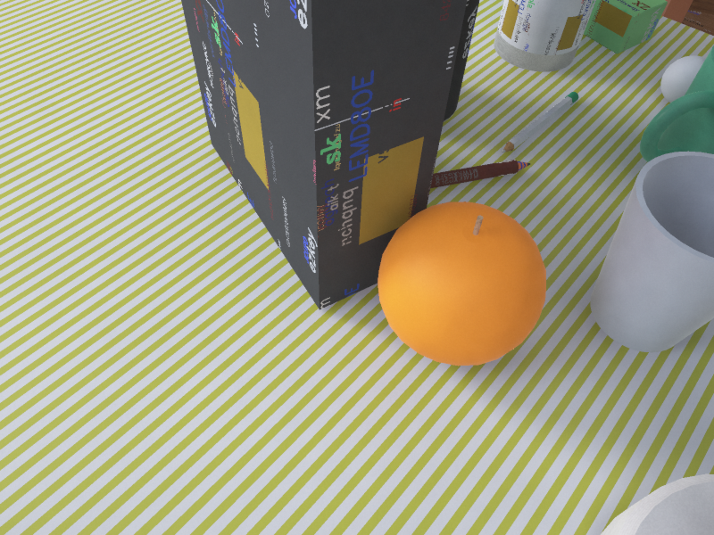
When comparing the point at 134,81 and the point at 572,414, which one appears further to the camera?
the point at 134,81

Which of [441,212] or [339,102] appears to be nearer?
[339,102]

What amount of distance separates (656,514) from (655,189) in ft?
0.500

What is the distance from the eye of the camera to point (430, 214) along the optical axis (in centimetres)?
26.4

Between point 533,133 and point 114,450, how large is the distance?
33.3 centimetres

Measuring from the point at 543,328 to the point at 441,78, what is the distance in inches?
6.00

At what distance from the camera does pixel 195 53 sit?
1.080ft

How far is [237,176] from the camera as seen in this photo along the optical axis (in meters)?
0.357

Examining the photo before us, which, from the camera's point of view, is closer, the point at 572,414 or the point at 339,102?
the point at 339,102

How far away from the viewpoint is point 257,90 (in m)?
0.254

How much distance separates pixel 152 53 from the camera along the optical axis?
1.493 feet

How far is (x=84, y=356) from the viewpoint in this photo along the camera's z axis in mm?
288

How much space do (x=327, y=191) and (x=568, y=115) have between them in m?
0.266

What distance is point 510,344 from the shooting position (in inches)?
10.04

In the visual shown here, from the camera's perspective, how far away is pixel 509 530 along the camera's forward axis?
245 millimetres

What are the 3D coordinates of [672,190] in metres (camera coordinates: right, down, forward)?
(0.159, -0.039, 0.284)

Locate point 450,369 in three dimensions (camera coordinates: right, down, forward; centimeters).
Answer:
(4.8, 5.3, 29.1)
